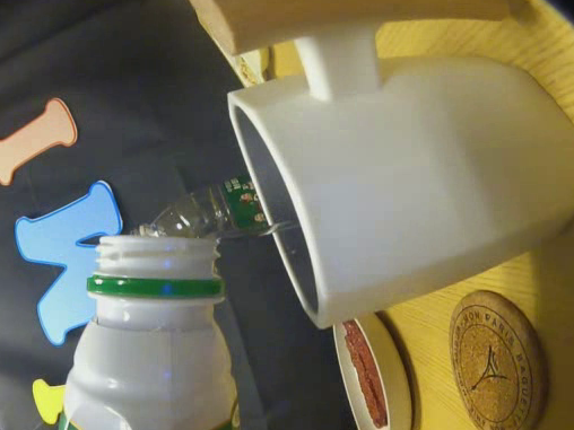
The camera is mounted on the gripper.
- Depth to the white cup at column 412, row 182, please. [millimetres]
- Around 70 mm.
- Where along the depth axis is the point at column 78, row 224, counting from the camera in millimetres?
- I'd say 748 mm.
- Estimate how far from the lens the point at column 113, row 269 is. [millimetres]
- 85 mm or so.
